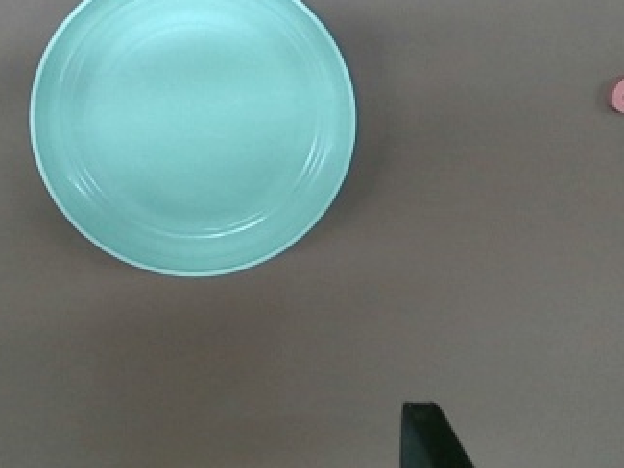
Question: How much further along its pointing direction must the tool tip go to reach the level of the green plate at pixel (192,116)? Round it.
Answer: 0.31 m

